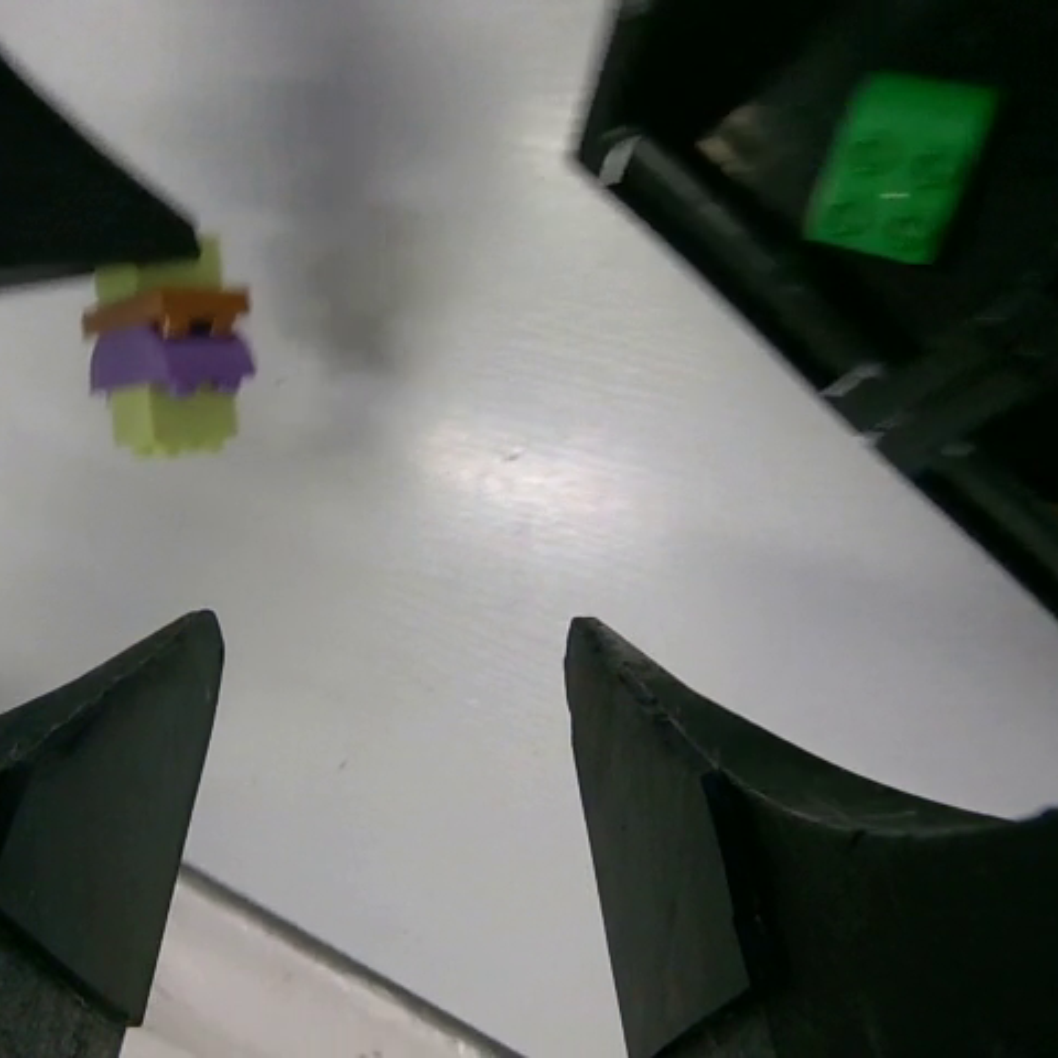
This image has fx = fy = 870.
Q: Between the green brick at pixel (904, 153) and the black divided tray at pixel (964, 362), what's the distance (millimeters)? No need to be exact. Spell it out.
A: sixty-nine millimetres
Q: What depth would a depth sensor at the camera report for the black divided tray (millimeters)? No need to be exact. Spell it out.
A: one hundred ninety-six millimetres
Q: what is distance of the green brick at pixel (904, 153) to the camera
Answer in millimeters. No need to be exact. Spell it out.
A: two hundred twenty-seven millimetres
Q: How wide is the green brick at pixel (904, 153) where the fingers would close on it (millimeters)? No need to be exact. Spell it out.
A: thirty-five millimetres
